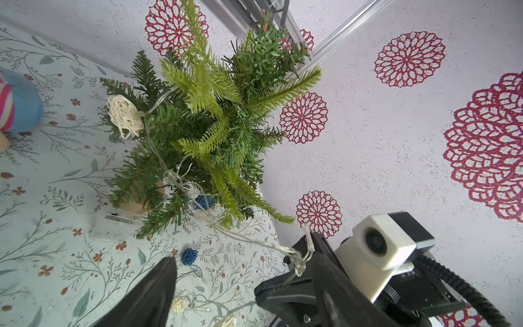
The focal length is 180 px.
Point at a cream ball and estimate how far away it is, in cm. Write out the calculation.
Pixel: (124, 116)
Opposite edges: (113, 123), (136, 108)
Size in the image = sqrt((136 - 113)^2 + (123 - 108)^2) = 27 px
Physical size ≈ 2.6 cm
Depth = focal length * physical size / size in the image = 180 * 2.6 / 27 = 17.3 cm
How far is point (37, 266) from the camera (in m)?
0.245
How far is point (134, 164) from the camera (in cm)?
20.4
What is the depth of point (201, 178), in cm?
30.4
